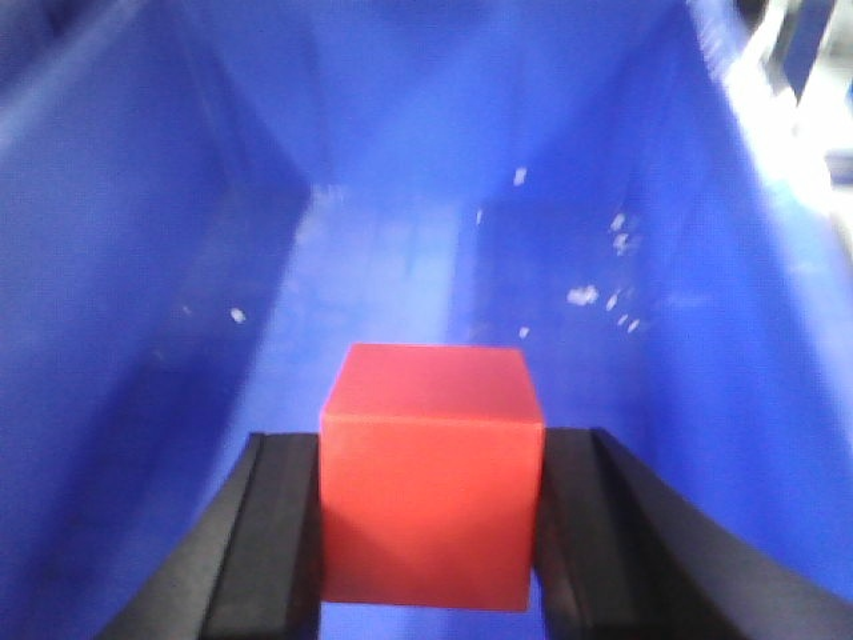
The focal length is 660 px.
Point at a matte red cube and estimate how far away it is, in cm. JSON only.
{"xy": [433, 430], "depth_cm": 9.9}
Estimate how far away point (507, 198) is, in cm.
50.8
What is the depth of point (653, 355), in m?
0.405
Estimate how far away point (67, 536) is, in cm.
34.0
